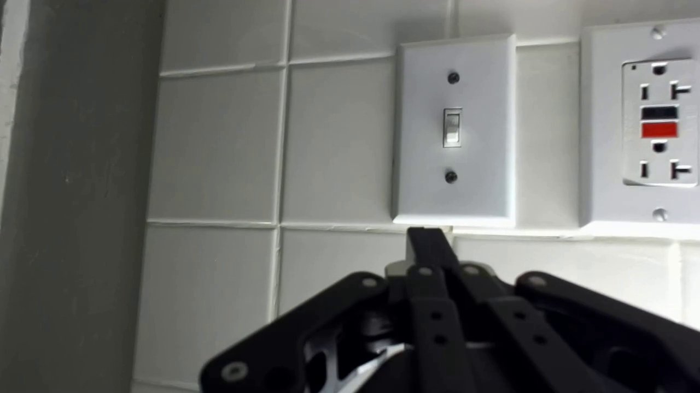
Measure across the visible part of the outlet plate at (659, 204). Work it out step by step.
Physical size ≈ 11.0 cm
Opposite edges: (639, 23), (639, 230)
Apparent size = 230 − 23 = 207 px
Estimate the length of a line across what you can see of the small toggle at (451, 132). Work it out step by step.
Physical size ≈ 2.4 cm
Opposite edges: (451, 147), (452, 108)
Apparent size = √((452 − 451)² + (147 − 108)²) = 39 px
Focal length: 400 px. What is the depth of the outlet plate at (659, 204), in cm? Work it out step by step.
Depth = focal length × physical size ÷ apparent size = 400 × 11.0 ÷ 207 = 21.3 cm
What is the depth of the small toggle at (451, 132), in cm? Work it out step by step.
Depth = focal length × physical size ÷ apparent size = 400 × 2.4 ÷ 39 = 24.6 cm
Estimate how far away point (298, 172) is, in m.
0.264
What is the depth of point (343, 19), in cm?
26.5
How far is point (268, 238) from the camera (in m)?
0.265
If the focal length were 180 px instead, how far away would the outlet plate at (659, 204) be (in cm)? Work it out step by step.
Depth = focal length × physical size ÷ apparent size = 180 × 11.0 ÷ 207 = 9.6 cm
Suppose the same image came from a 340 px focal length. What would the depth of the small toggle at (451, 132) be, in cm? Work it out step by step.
Depth = focal length × physical size ÷ apparent size = 340 × 2.4 ÷ 39 = 20.9 cm
